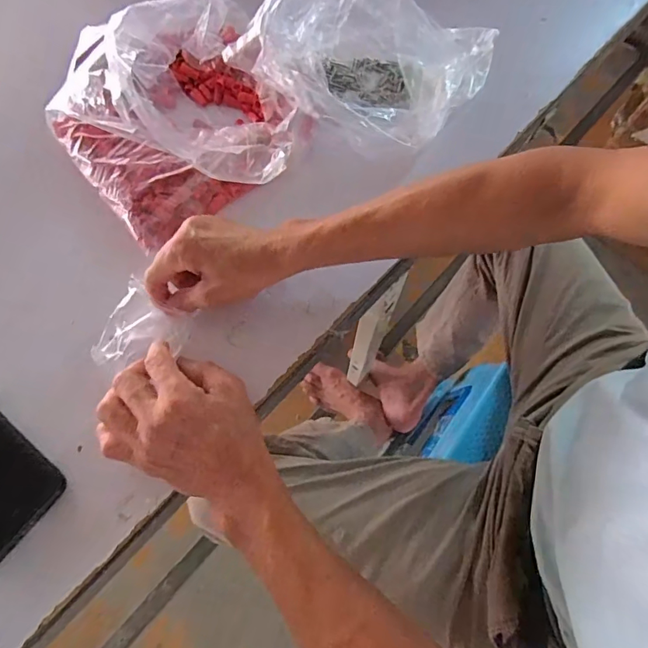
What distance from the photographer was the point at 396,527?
1.659 ft

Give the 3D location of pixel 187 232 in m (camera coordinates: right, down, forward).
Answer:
(-0.113, -0.079, 0.383)

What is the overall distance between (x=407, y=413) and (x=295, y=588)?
1.929 feet

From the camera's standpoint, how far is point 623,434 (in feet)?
1.105

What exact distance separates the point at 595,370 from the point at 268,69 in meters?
0.496

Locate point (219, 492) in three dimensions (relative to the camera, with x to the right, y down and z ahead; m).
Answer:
(-0.078, 0.124, 0.364)

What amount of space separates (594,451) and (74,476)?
41.3cm

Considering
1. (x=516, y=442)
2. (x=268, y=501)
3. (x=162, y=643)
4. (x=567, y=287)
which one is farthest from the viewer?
(x=162, y=643)

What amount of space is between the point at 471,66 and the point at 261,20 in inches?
10.19

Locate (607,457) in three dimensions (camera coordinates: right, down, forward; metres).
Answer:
(0.209, 0.096, 0.345)

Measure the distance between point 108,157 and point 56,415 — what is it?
259 mm

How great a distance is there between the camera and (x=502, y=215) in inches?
13.74

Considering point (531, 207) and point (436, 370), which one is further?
point (436, 370)

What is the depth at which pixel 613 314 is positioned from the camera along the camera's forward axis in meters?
0.588

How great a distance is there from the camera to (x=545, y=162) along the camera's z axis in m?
0.324

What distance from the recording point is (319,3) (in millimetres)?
515

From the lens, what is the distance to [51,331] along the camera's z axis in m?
0.450

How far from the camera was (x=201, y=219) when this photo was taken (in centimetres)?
39.9

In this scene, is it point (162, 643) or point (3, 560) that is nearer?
point (3, 560)

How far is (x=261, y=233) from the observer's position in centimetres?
40.5

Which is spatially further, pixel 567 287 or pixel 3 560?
pixel 567 287

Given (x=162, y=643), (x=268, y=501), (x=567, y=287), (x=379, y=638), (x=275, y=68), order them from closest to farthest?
(x=379, y=638) < (x=268, y=501) < (x=275, y=68) < (x=567, y=287) < (x=162, y=643)

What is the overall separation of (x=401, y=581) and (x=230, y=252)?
1.182 ft
